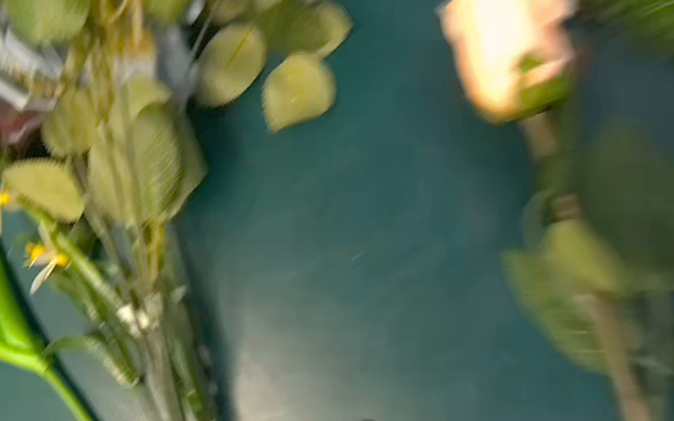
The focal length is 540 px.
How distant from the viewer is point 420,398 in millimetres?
250

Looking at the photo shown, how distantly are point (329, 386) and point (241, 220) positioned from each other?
0.086m

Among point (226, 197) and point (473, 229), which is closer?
point (473, 229)

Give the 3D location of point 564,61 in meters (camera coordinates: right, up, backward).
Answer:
(0.088, 0.057, -0.233)

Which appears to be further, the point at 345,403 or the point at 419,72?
the point at 419,72

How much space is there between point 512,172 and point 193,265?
15.9cm

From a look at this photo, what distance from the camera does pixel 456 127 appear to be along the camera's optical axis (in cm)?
26.8

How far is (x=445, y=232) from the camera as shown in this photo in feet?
0.854

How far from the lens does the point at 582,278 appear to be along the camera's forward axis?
0.794ft

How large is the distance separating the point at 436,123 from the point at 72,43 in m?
0.182

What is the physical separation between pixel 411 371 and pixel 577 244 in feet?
0.277

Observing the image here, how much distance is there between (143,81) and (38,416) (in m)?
0.182

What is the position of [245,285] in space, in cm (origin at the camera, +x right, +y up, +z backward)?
(-4.8, -3.4, -27.2)

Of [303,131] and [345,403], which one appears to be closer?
[345,403]

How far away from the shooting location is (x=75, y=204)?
272mm

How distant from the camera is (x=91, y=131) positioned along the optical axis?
25.4cm

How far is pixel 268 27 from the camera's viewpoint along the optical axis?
28.2 centimetres

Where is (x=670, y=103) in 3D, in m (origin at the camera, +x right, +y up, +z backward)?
(0.137, 0.044, -0.254)

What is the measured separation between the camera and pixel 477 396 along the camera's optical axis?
24.6 cm

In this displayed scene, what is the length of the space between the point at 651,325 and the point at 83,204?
0.851 feet

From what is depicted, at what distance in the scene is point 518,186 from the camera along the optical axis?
25.9 centimetres
